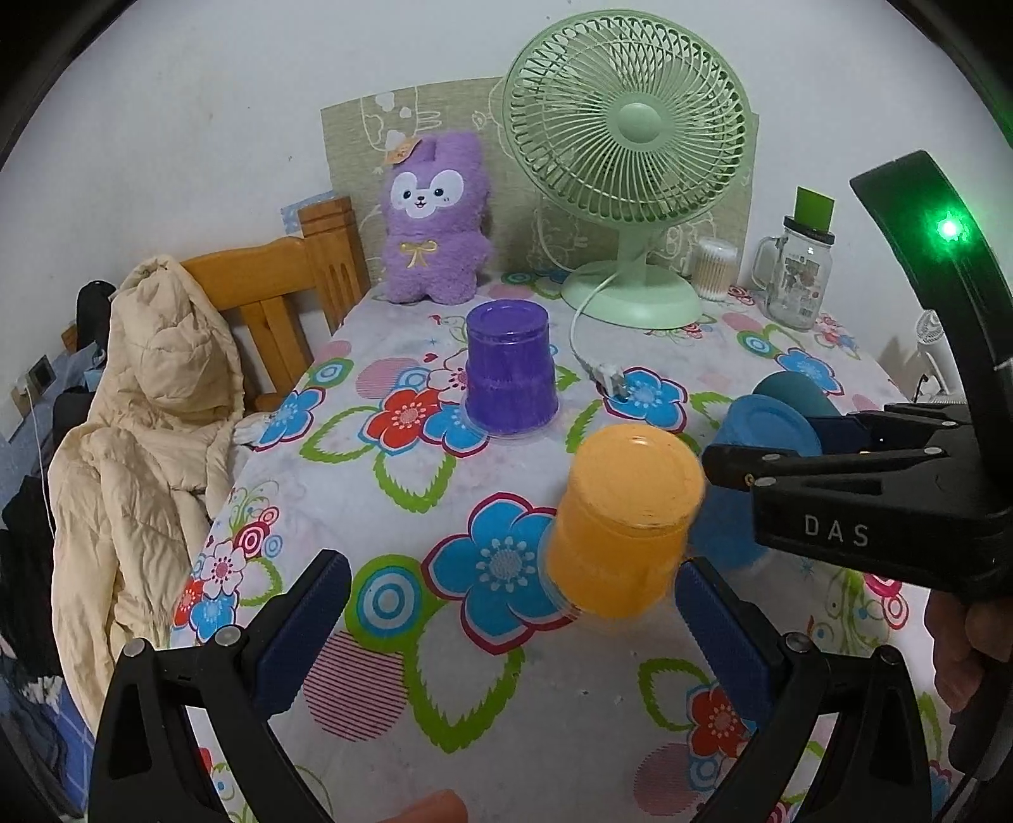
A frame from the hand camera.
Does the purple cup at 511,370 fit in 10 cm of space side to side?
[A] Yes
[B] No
A
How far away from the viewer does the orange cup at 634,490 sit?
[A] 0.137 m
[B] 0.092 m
A
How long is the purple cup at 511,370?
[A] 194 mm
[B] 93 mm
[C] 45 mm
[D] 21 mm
B
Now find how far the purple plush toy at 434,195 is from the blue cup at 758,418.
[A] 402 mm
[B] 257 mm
A
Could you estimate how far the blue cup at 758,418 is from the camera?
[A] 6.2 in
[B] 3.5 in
A
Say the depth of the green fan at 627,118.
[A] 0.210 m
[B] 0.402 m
A
